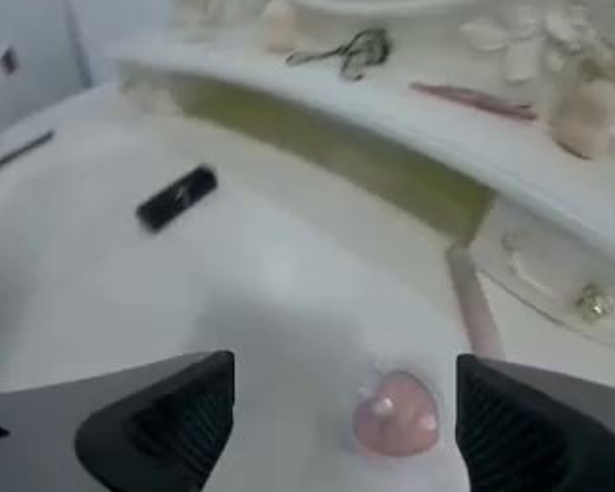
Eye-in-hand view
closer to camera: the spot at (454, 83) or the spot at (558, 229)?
spot at (558, 229)

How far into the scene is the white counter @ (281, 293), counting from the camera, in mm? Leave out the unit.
188

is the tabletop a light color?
yes, the tabletop is white.

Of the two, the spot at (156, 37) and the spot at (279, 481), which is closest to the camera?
spot at (279, 481)

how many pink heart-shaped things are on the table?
just one

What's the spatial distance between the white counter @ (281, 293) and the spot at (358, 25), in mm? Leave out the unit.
252

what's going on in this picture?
a gripper with two dark ridged fingers is over a white vanity-like table with a raised shelf, with a pink heart-shaped item, a small black rectangular object and a few other small things scattered around.

